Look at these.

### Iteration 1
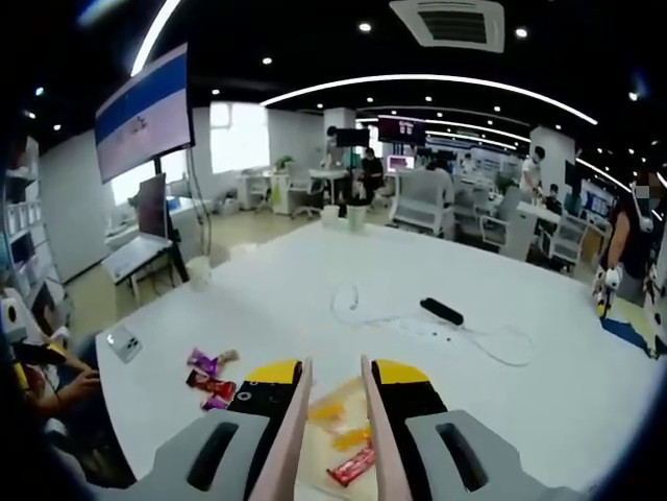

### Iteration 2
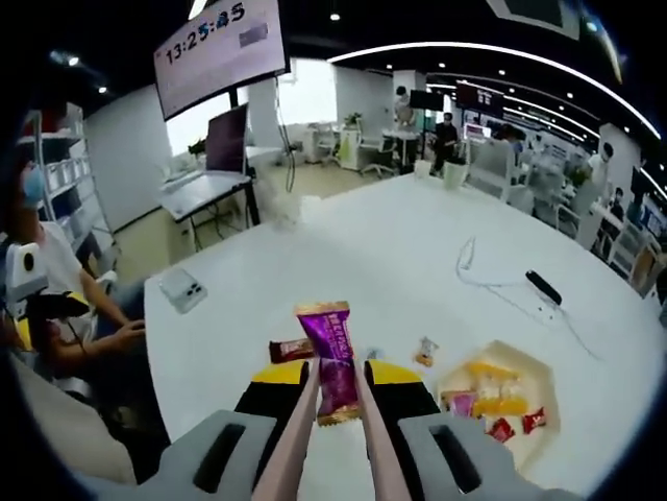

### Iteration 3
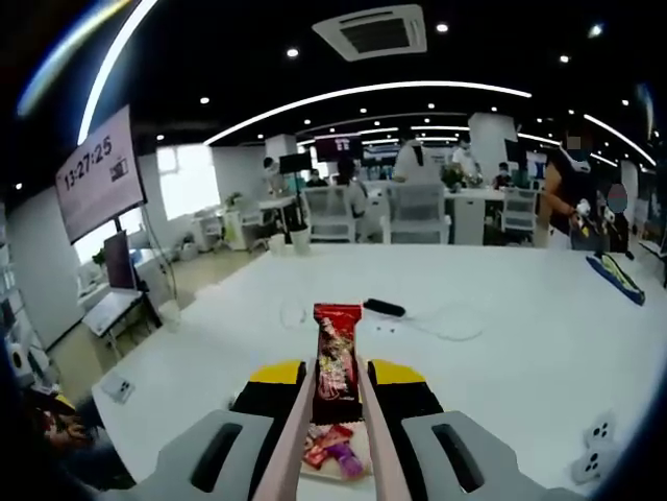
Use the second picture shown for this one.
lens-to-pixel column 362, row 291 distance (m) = 0.38
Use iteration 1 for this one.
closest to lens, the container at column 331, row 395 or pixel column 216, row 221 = container at column 331, row 395
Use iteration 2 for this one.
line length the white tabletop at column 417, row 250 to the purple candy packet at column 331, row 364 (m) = 0.40
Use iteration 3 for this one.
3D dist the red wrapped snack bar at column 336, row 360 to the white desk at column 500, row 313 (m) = 0.54
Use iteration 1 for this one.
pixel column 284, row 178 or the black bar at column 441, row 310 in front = black bar at column 441, row 310
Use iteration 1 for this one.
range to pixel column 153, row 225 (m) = 0.61
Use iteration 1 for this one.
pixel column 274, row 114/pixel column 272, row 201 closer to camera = pixel column 272, row 201
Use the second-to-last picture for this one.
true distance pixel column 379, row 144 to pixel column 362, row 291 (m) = 3.48
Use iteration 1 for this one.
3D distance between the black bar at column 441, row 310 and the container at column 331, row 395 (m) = 0.32
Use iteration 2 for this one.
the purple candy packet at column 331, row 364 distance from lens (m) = 0.12
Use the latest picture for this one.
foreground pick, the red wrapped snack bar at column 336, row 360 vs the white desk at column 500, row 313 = red wrapped snack bar
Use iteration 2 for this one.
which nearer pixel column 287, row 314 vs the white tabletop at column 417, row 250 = pixel column 287, row 314
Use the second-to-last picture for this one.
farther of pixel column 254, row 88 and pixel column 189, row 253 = pixel column 254, row 88
